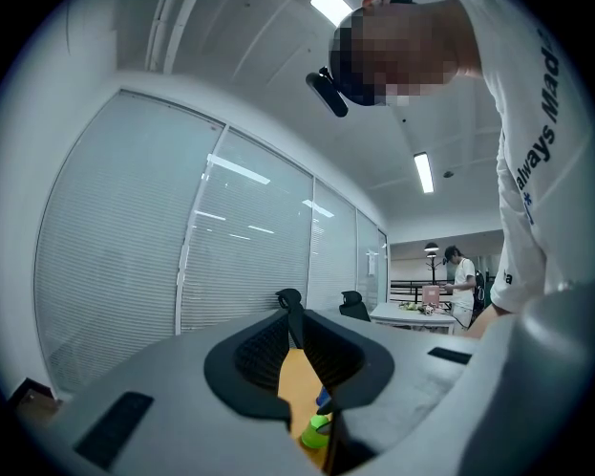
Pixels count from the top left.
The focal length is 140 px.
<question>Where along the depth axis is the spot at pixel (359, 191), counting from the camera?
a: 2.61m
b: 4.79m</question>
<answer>a</answer>
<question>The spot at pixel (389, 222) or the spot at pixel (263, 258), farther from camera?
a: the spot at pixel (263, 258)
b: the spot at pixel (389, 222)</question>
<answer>b</answer>
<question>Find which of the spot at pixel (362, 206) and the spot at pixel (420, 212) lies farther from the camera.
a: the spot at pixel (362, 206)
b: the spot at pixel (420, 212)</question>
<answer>b</answer>
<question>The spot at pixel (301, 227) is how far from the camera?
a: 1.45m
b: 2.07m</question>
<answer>a</answer>
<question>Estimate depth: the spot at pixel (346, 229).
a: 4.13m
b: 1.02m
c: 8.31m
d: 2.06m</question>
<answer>d</answer>
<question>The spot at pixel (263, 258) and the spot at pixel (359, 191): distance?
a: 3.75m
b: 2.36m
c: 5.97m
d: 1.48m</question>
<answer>b</answer>
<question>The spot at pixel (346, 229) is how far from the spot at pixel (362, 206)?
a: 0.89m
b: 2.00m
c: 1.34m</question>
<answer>a</answer>
